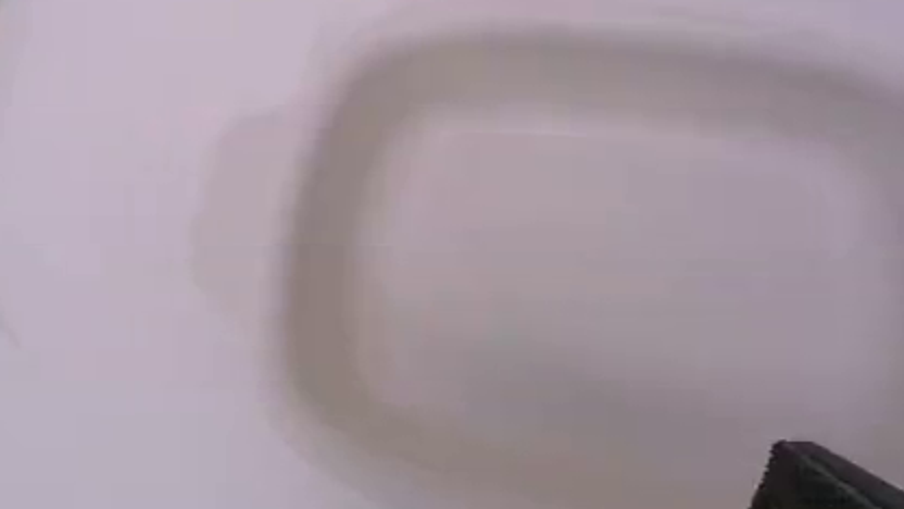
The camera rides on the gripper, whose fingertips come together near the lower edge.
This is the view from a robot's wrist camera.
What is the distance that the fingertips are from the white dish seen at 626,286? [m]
0.187 m
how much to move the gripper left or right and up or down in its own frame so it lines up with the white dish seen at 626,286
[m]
0.085 m to the right, 0.069 m down
